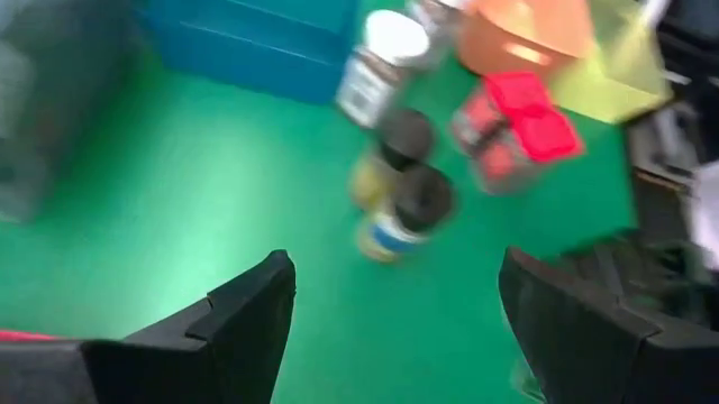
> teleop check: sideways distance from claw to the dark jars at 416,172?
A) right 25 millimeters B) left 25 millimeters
A) right 25 millimeters
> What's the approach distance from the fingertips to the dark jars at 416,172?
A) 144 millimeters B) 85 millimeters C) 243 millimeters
A) 144 millimeters
